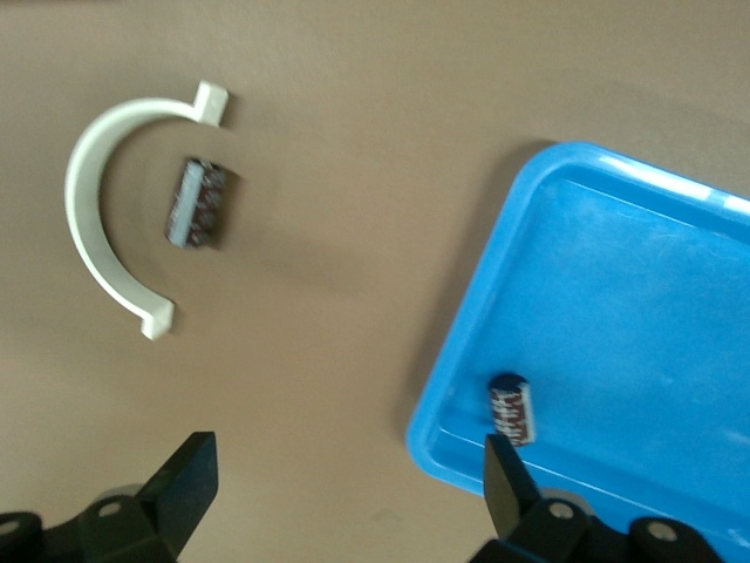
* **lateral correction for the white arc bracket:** left
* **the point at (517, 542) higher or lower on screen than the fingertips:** lower
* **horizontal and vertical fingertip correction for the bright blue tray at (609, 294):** 0.174 m right, 0.042 m up
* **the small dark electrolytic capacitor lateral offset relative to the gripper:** 0.105 m right
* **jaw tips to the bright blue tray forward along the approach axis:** 0.161 m
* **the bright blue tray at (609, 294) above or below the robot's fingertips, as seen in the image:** above
